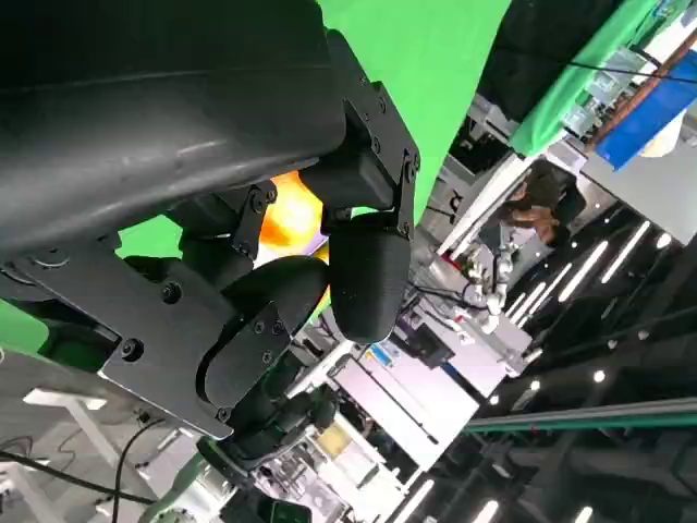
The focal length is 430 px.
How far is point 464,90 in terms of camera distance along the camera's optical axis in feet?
1.895

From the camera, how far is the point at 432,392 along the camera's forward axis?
3229 mm

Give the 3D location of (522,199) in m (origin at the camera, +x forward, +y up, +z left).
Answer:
(2.855, 0.424, -1.118)

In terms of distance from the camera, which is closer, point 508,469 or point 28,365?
point 28,365

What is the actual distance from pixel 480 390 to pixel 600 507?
60.72 inches

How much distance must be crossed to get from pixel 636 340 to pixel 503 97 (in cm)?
466.6

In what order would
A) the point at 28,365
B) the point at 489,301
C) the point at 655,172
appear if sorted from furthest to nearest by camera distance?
the point at 489,301 → the point at 28,365 → the point at 655,172

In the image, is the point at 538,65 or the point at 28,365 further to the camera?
the point at 28,365

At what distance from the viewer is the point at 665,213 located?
122.4 centimetres

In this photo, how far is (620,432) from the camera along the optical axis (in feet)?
12.769

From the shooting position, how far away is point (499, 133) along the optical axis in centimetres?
104.1

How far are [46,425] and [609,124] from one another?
2492 millimetres

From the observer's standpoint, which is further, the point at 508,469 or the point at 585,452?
the point at 508,469

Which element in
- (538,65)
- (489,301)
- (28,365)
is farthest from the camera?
(489,301)

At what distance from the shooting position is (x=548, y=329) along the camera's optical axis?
5504 millimetres

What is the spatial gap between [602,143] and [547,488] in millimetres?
4079

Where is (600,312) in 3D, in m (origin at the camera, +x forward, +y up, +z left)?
(5.500, -0.635, -3.178)

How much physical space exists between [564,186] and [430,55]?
2978 millimetres

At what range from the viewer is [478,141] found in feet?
9.626

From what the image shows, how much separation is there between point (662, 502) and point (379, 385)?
2249 mm

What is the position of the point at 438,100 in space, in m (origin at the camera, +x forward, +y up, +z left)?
(0.517, 0.197, -0.101)

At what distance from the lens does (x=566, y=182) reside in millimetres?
3025

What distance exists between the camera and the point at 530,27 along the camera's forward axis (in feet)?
2.637
